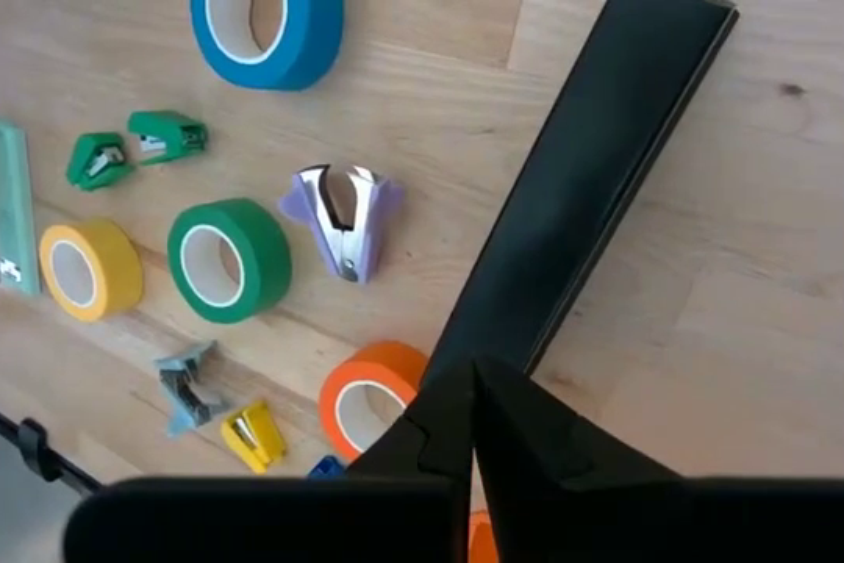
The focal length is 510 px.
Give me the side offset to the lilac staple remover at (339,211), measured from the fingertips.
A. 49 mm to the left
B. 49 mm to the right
A.

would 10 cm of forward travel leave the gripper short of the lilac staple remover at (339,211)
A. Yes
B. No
A.

